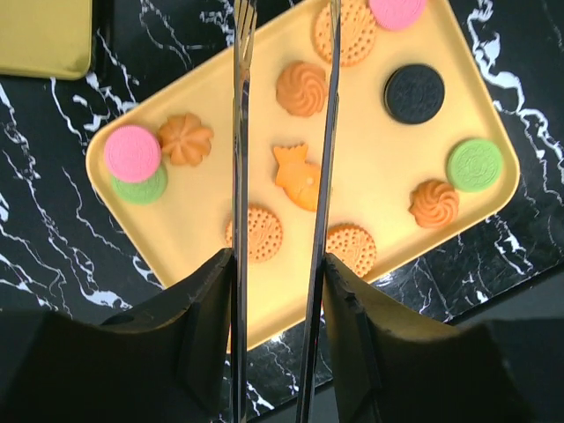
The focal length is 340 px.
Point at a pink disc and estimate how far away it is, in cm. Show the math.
Location: (132, 150)
Edges: (132, 125), (132, 182)
Span in pixels = 182 − 125 = 57 px
True span ≈ 4.4 cm
Distance from the camera = focal length × true span / span in pixels = 340 × 4.4 / 57 = 26.2 cm
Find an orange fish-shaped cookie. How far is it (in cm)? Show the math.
Location: (298, 176)
Edges: (296, 147), (299, 206)
Span in pixels = √((299 − 296)² + (206 − 147)²) = 59 px
True span ≈ 4.8 cm
Distance from the camera = focal length × true span / span in pixels = 340 × 4.8 / 59 = 27.7 cm
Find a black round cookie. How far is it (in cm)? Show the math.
Location: (414, 92)
Edges: (384, 94), (444, 94)
Span in pixels = 444 − 384 = 60 px
True span ≈ 4.7 cm
Distance from the camera = focal length × true span / span in pixels = 340 × 4.7 / 60 = 26.6 cm
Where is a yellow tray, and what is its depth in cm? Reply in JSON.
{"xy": [384, 156], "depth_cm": 28.6}
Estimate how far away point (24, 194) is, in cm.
28.6
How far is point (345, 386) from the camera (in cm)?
9.9
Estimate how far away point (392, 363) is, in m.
0.059
